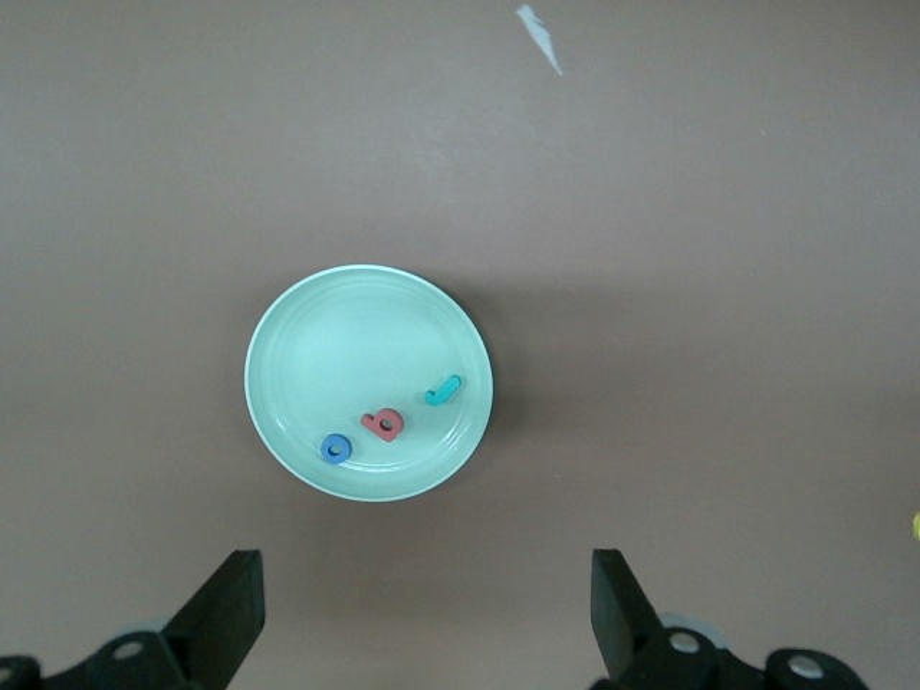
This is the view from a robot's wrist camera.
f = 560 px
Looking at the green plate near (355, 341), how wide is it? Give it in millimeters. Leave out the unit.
197
